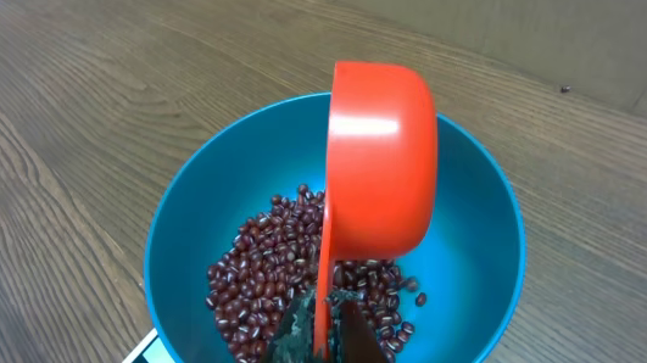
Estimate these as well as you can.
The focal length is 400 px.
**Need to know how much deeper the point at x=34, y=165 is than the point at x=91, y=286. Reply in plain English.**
Close to 8.5 cm.

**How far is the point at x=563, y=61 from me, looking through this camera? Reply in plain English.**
Its depth is about 35.1 cm.

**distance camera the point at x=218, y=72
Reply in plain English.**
Looks like 43.3 cm.

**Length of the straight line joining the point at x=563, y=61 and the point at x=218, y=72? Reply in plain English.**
They're about 34.5 cm apart.

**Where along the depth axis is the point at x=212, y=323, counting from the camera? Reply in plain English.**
About 19.8 cm.

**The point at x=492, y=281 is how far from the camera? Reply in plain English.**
Looks like 17.6 cm.

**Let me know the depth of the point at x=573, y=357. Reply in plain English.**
The depth is 22.6 cm.

